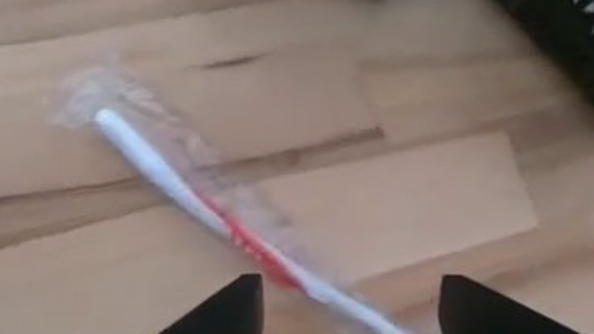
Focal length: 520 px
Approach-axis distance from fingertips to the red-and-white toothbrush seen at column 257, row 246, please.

2.9 inches.

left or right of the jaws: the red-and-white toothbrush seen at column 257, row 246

Left.

